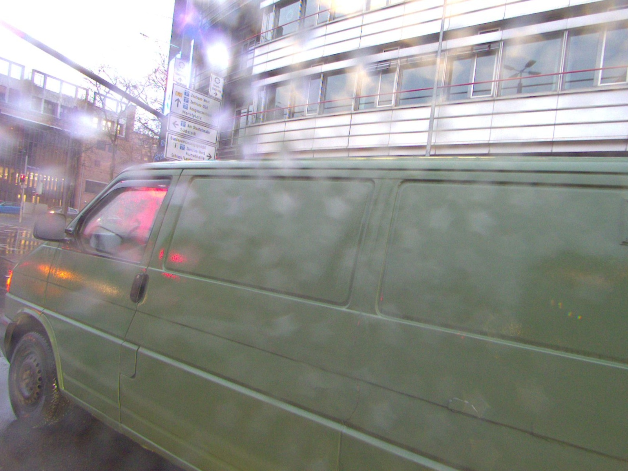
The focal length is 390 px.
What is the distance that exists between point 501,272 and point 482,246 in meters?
0.09

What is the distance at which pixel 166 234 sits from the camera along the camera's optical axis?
212cm

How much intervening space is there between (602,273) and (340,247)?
0.91 m

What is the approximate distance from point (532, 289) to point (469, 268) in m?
0.23

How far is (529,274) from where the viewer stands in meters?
1.13

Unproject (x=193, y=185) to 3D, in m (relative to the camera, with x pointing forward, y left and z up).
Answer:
(2.17, 0.66, 0.26)

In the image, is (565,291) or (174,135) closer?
(565,291)

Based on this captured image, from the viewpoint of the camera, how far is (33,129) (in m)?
55.4

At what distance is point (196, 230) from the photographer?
2.04m

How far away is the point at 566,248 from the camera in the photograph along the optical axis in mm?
1121

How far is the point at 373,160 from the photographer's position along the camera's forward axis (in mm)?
1677

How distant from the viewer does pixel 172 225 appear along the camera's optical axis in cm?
212

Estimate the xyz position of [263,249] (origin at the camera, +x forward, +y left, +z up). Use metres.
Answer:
(1.78, 0.23, -0.06)

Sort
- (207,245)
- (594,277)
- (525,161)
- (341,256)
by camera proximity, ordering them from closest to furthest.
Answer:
1. (594,277)
2. (525,161)
3. (341,256)
4. (207,245)

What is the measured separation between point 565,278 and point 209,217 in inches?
61.9

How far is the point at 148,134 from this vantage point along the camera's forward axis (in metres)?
15.4

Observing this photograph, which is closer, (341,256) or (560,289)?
(560,289)

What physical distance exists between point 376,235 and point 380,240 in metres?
0.02

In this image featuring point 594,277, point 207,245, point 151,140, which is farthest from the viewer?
point 151,140

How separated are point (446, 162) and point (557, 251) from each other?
0.55 metres

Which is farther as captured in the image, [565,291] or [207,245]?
[207,245]

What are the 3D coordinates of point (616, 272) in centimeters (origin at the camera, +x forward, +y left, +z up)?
(104, -83, -10)

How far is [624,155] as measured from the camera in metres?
1.20
